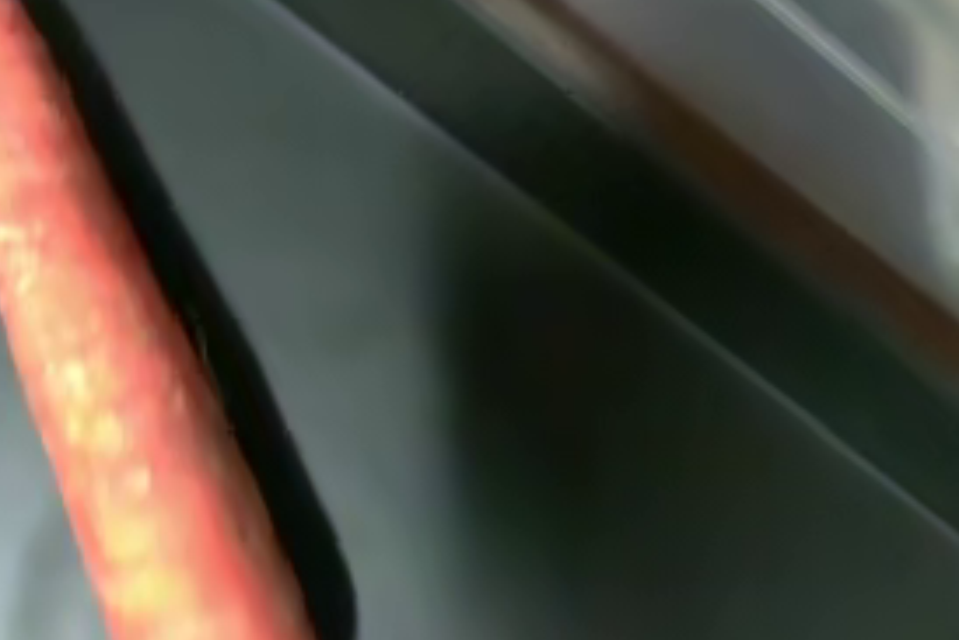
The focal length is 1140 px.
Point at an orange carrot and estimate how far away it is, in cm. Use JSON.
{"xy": [190, 575], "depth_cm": 15.8}
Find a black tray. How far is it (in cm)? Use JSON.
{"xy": [649, 512], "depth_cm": 20.2}
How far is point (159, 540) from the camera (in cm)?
15.7
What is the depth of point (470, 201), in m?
0.19
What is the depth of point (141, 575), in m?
0.16
